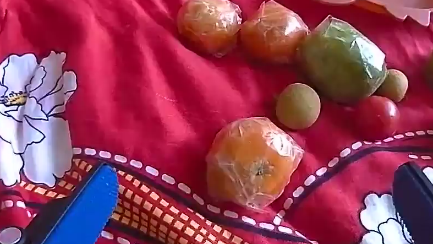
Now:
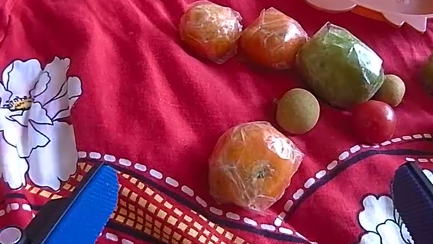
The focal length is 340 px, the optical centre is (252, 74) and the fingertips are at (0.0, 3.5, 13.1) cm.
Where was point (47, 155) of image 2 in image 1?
[42, 151]
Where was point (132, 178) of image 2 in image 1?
[127, 175]
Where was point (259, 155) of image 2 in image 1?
[258, 151]
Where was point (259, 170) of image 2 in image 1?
[258, 167]
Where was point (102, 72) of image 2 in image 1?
[98, 66]
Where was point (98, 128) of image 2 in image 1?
[93, 124]
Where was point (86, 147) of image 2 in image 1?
[81, 143]
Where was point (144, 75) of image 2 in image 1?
[140, 69]
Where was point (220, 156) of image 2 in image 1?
[218, 153]
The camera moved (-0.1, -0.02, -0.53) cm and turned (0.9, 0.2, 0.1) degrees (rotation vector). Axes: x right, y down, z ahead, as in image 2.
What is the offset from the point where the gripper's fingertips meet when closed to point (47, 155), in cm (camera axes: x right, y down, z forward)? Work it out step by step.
In image 1: (42, 151)
Lens distortion: too large to triangulate
Depth ≈ 16.6 cm
Right of the camera ≈ -11.8 cm
Down from the camera ≈ 4.6 cm
Offset = (right, down, depth) − fingertips = (-11.8, 4.6, 16.6) − (0.0, 3.5, 13.1) = (-11.8, 1.1, 3.5) cm
Would the fingertips close on that exact spot? no
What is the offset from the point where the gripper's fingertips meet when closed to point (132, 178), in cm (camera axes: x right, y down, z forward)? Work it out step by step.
In image 1: (127, 175)
Lens distortion: too large to triangulate
Depth ≈ 15.8 cm
Right of the camera ≈ -6.1 cm
Down from the camera ≈ 5.2 cm
Offset = (right, down, depth) − fingertips = (-6.1, 5.2, 15.8) − (0.0, 3.5, 13.1) = (-6.1, 1.7, 2.7) cm
Would the fingertips close on that exact spot? no
